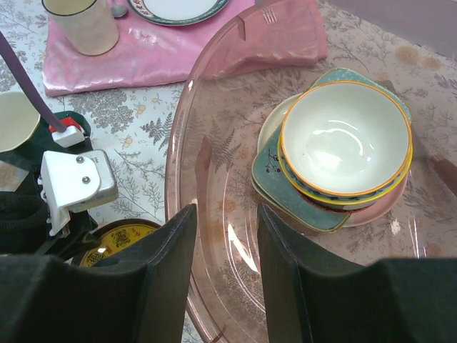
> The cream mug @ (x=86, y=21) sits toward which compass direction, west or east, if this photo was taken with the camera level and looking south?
East
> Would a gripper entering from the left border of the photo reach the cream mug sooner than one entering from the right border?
Yes
